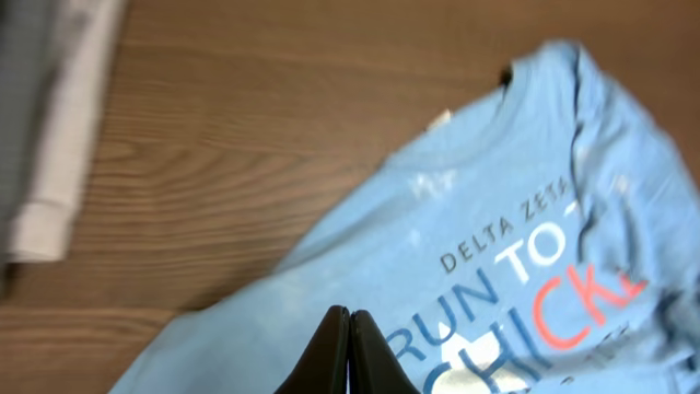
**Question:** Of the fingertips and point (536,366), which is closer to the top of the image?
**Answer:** the fingertips

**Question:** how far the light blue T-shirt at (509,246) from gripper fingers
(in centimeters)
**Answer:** 26.1 centimeters

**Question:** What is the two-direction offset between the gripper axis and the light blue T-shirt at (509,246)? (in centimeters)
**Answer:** 14.0 centimeters to the right, 10.5 centimeters down

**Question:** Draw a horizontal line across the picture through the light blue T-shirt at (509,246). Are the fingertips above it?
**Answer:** no

